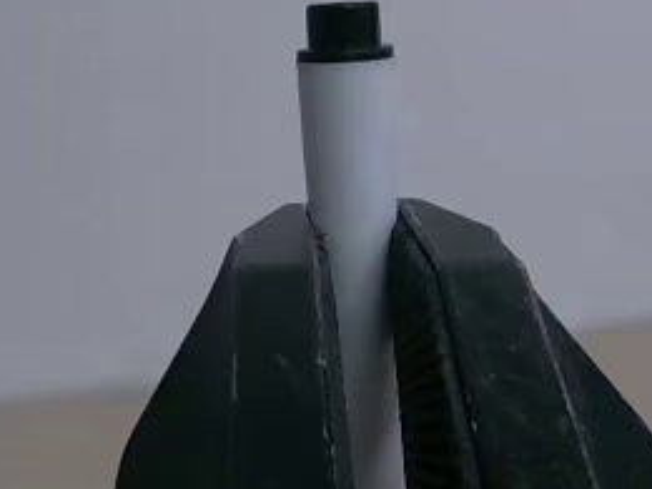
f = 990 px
Prompt: How far away does the white marker located at [349, 161] sit from the point where this was shot, in centimetres? Reply in plain English.
Response: Depth: 9.1 cm.

Prompt: How far away does the surface at [362, 43] sit from the point where this was shot, in centimetres? Reply in plain English.
Response: Depth: 9.1 cm.

Prompt: How far away does the surface at [542, 339] sit from the point where this was shot, in centimetres? Reply in plain English.
Response: Depth: 7.4 cm.

Prompt: How far away does the surface at [420, 249] sit from the point where this was shot, in centimetres? Reply in plain English.
Response: Depth: 8.6 cm.

Prompt: How far away does the surface at [620, 457] sit from the point where this was shot, in centimetres? Reply in plain English.
Response: Depth: 6.7 cm.

